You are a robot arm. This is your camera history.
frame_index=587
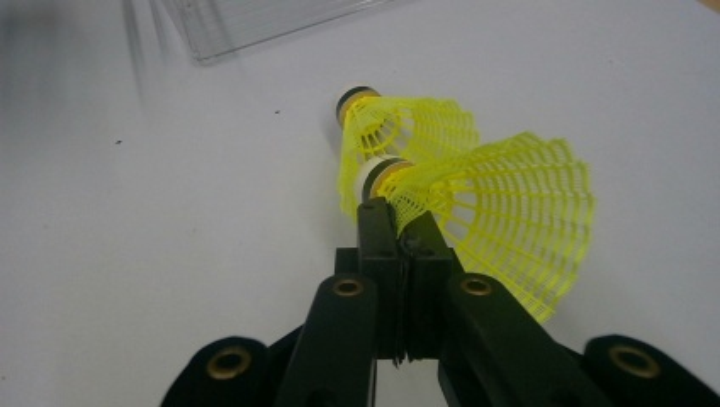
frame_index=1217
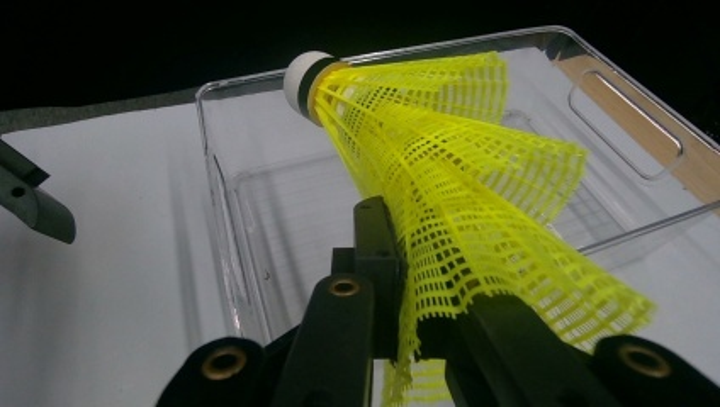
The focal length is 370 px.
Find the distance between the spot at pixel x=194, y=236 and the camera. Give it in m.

0.233 m, roughly.

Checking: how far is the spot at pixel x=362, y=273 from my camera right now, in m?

It's 0.077 m away.

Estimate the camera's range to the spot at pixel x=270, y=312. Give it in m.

I'd estimate 0.208 m.

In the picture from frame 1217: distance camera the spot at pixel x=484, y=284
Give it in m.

The depth is 0.069 m.

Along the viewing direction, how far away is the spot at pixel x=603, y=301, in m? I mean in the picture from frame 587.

About 0.156 m.

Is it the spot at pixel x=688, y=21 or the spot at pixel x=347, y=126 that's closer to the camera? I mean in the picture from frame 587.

the spot at pixel x=347, y=126

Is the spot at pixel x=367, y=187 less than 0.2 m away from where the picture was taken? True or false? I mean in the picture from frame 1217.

true

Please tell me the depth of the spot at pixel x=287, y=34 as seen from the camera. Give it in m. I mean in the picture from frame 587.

0.258 m from the camera.

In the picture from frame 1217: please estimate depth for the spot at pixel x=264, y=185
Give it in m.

0.259 m, roughly.

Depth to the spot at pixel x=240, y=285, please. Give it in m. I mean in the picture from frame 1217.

I'd say 0.216 m.

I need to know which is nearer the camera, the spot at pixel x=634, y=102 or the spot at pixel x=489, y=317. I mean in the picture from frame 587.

The spot at pixel x=489, y=317 is in front.

